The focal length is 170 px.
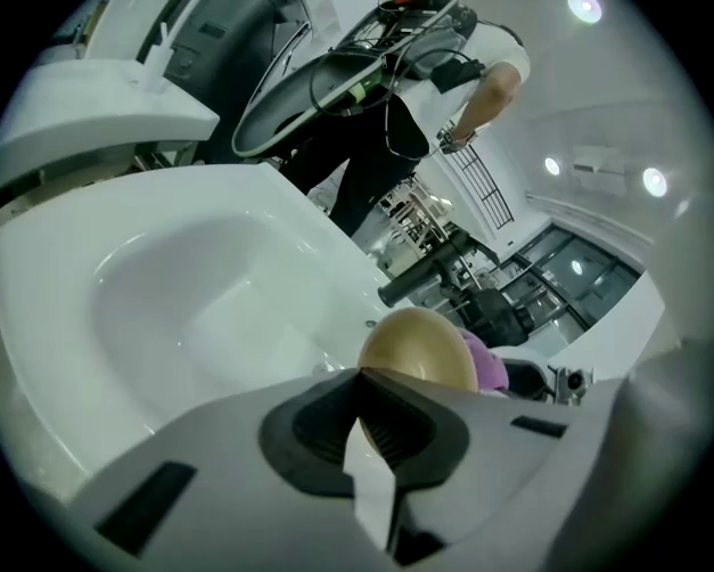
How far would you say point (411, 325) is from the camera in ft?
0.45

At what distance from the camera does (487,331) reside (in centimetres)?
168.8

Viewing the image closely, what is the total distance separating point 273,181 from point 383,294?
0.904ft

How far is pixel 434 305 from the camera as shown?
70.36 inches

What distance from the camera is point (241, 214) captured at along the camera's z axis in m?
0.18

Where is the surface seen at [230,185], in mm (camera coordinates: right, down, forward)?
(-172, -137, 183)

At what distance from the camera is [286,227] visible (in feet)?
0.74

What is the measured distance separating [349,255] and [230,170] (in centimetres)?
23.6

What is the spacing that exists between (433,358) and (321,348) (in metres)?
0.20

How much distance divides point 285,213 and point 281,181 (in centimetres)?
8.9

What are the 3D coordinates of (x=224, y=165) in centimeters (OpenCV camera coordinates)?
(-19.8, -18.0, 18.7)

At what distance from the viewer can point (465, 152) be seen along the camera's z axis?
359.1cm

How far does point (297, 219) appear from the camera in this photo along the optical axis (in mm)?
252

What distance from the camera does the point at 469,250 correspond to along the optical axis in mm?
227

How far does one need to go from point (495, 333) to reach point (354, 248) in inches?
85.78

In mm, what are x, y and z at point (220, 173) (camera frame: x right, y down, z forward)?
(-190, -156, 175)

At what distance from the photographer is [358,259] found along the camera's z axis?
0.31m

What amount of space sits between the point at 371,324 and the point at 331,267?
110 millimetres
